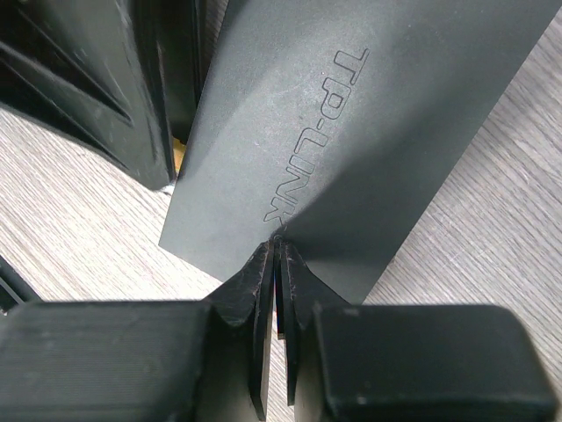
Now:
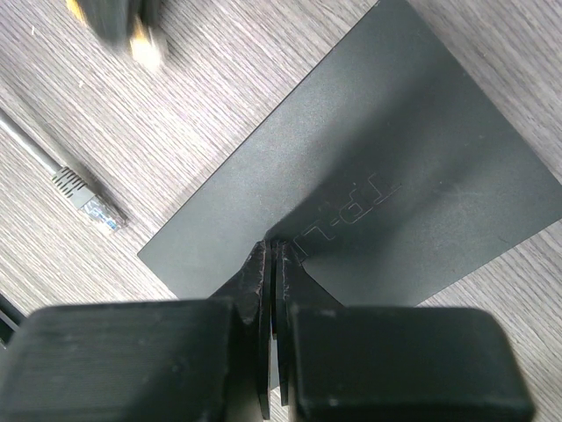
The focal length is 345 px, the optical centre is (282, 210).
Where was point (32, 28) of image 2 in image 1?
hidden
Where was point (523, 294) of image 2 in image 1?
out of view
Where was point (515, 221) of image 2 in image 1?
out of view
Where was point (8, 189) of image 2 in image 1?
[45, 180]
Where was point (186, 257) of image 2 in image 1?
[221, 240]
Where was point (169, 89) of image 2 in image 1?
hidden
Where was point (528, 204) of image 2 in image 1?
out of view
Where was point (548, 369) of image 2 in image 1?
out of view
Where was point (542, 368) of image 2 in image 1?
out of view
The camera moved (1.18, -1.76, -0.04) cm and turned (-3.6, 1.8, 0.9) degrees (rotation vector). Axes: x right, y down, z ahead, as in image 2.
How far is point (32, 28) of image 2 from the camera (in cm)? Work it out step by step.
In image 1: hidden, so can't triangulate
Depth by eye ≈ 17.3 cm
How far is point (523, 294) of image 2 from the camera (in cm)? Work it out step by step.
In image 1: out of view, so can't triangulate
Depth by eye ≈ 15.5 cm
